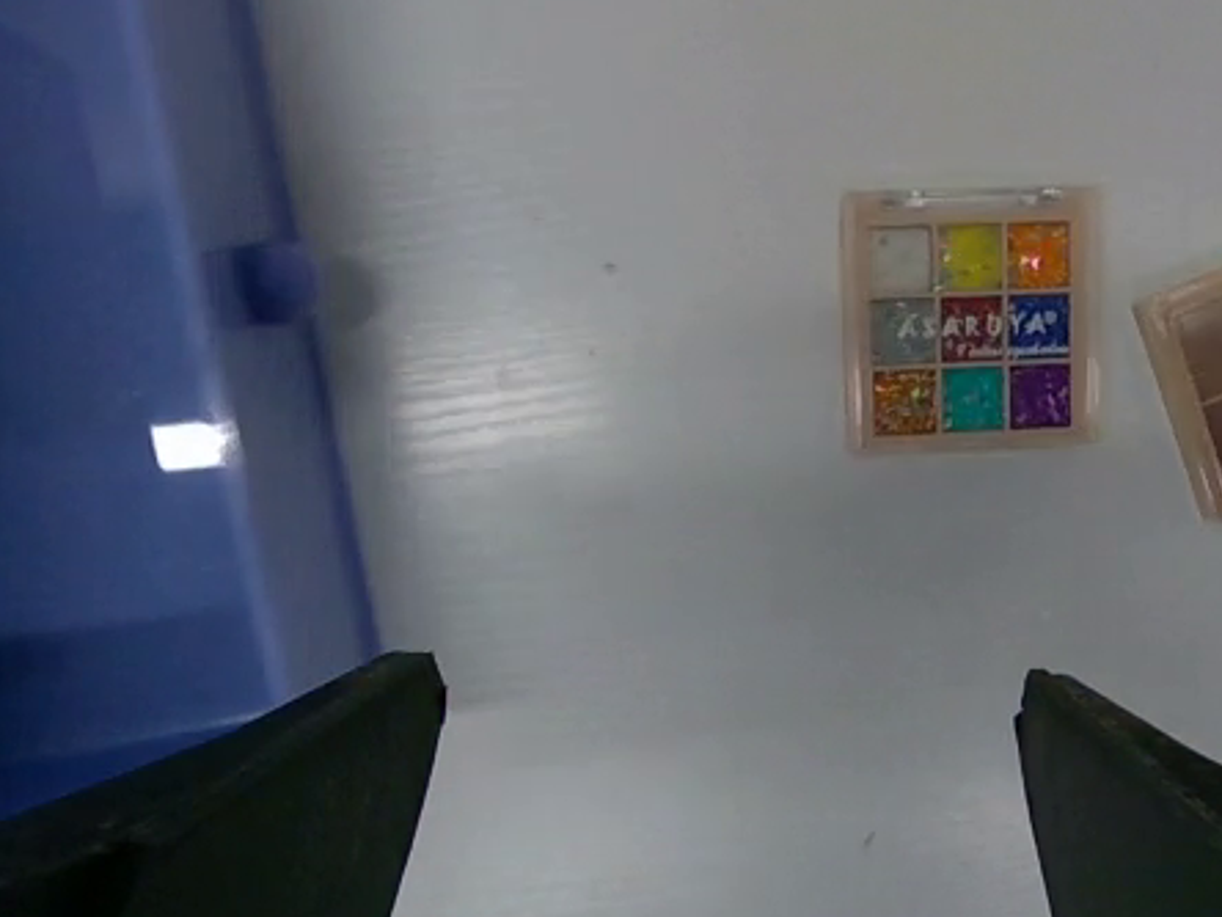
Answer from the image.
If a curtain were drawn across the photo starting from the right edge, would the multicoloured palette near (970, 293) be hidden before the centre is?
Yes
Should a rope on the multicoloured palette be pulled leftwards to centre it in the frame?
Yes
